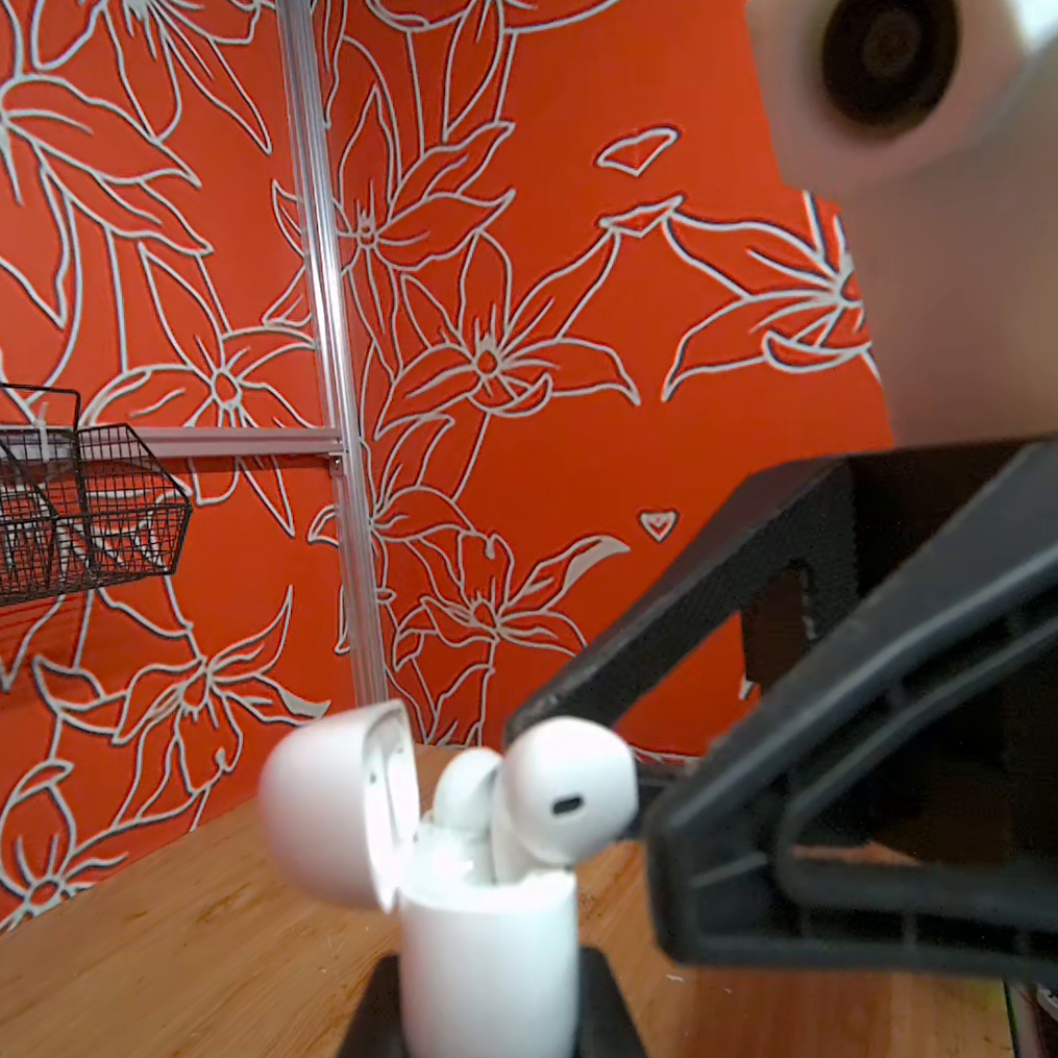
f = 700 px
Q: As the camera sees it, on which side, left or right, is the lid free to be touched without a sideways swipe also catching the earbud at x=567, y=796?
A: left
Q: Is it accurate to tell a viewer of this photo that the lid sits on the right side of the earbud at x=567, y=796?
A: no
